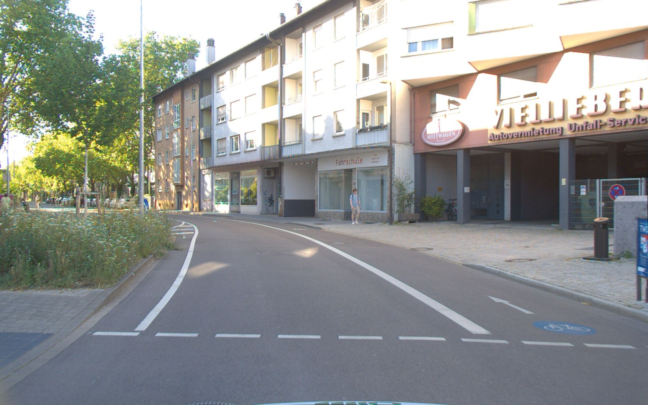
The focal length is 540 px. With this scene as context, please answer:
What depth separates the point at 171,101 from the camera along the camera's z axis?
60.9m

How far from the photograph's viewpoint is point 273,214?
38.1 m

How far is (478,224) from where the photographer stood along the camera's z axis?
25.5m

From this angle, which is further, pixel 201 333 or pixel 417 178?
pixel 417 178

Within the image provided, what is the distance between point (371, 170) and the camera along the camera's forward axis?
31.5m

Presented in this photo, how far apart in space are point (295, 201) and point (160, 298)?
30723 millimetres

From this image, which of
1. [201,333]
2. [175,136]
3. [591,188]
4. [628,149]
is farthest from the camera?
[175,136]

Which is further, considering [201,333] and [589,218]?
[589,218]

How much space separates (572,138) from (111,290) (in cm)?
1923

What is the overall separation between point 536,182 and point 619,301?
21746 mm

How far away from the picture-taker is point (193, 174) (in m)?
53.7

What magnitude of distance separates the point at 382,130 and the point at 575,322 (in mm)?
22280

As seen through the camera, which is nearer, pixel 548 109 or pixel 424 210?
pixel 548 109

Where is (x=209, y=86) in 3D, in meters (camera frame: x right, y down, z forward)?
(-11.84, -10.59, 53.63)

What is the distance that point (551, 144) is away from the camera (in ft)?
84.4

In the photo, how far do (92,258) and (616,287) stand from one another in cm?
943

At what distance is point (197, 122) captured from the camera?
5409 centimetres

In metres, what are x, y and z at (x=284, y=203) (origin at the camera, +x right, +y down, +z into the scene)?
(-3.22, 0.27, 39.15)

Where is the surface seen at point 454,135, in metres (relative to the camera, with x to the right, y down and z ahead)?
(6.18, -3.01, 26.80)

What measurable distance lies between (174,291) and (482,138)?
1940 cm

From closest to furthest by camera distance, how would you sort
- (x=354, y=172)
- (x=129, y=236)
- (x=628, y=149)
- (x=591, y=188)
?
(x=129, y=236)
(x=591, y=188)
(x=628, y=149)
(x=354, y=172)

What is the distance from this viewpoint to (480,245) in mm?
17815

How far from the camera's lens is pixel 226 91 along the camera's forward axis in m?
48.0
